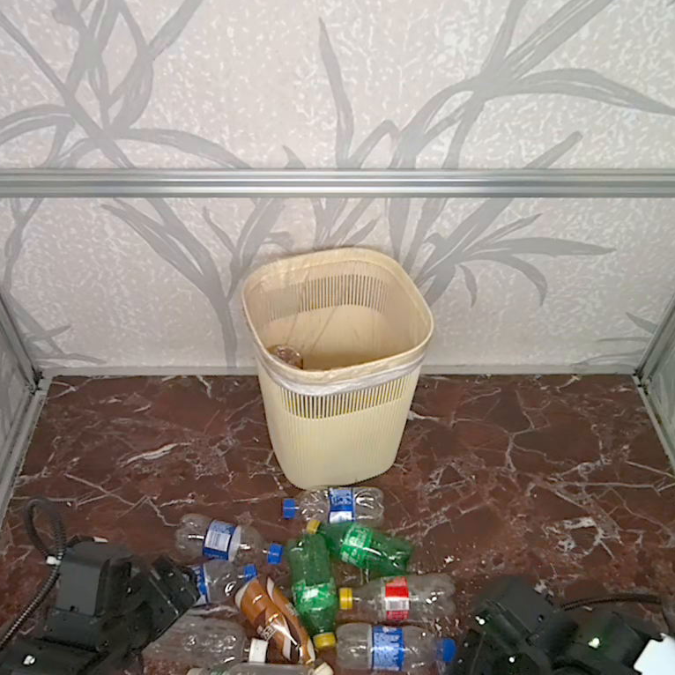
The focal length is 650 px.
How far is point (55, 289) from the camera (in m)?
1.133
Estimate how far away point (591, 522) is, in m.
1.036
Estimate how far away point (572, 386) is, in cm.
124.0
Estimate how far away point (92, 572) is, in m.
0.589
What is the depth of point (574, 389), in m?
1.227
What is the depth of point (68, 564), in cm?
59.4
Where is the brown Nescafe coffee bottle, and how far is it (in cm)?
(265, 598), 88.3 cm
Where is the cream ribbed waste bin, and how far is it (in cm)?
(341, 338), 110.5 cm
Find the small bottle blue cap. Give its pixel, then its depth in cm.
(329, 505), 101.0 cm
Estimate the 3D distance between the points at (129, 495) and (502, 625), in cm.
65.6
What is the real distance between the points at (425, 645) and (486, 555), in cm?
20.7
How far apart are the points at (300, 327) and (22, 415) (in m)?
0.578
